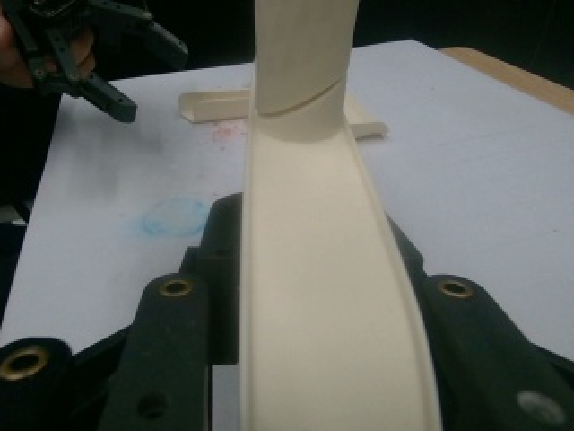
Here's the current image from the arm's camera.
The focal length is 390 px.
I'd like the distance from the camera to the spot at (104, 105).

274 mm

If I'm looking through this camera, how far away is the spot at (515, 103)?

417 mm

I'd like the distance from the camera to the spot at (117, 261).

241 mm

